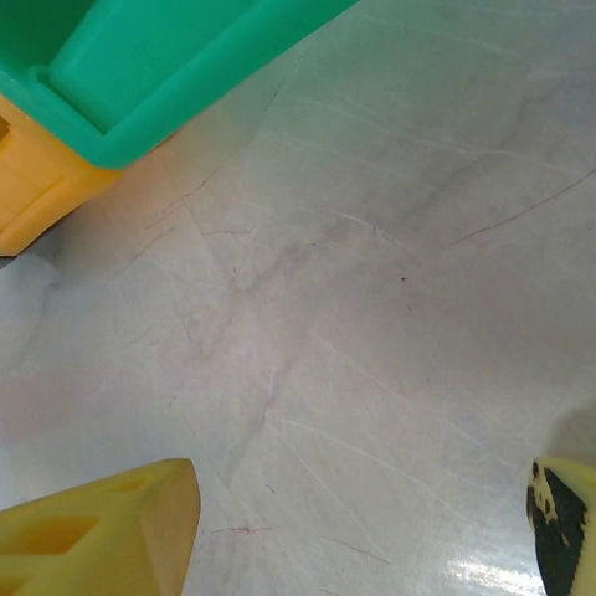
Which direction, left or right, aligns the end effector with the green container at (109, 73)?
Left
how far do the fingers have to go forward to get to the green container
~2.2 in
